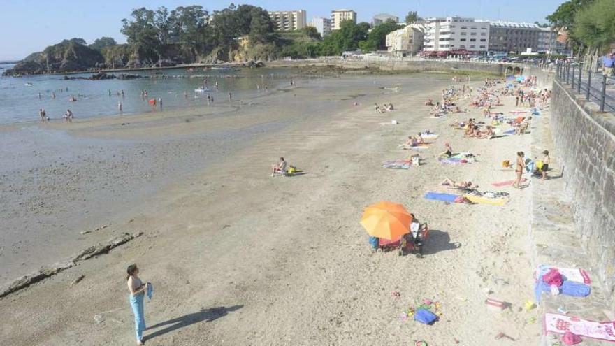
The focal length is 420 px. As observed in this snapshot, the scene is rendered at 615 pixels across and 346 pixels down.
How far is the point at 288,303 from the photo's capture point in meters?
8.25

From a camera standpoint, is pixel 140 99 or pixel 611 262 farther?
pixel 140 99

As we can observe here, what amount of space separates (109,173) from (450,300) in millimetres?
15115

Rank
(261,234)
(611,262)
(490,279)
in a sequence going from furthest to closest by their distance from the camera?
1. (261,234)
2. (490,279)
3. (611,262)

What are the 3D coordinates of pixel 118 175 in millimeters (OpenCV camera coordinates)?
(-7854, 116, 17609)

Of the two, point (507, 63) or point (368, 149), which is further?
point (507, 63)

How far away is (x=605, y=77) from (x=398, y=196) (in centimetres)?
635

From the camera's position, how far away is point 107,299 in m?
8.70

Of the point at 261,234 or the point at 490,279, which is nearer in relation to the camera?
the point at 490,279

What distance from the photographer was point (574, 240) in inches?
340

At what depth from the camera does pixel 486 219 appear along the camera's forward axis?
11188mm

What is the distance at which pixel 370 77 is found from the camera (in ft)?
252

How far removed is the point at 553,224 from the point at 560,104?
9964 millimetres

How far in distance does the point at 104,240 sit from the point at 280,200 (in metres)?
5.29

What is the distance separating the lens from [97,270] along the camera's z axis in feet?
32.2

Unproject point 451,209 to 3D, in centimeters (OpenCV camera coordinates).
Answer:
(412, 104, 1209)

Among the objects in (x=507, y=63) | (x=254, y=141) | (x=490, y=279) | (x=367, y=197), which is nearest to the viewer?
(x=490, y=279)

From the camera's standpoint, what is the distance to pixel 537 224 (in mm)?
9414

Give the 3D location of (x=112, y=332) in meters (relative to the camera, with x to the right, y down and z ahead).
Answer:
(-3.55, 2.90, 7.71)

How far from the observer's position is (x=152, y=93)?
59.1 m

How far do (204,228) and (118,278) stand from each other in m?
2.95

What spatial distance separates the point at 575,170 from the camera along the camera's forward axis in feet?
35.5

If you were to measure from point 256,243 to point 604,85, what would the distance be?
872 centimetres
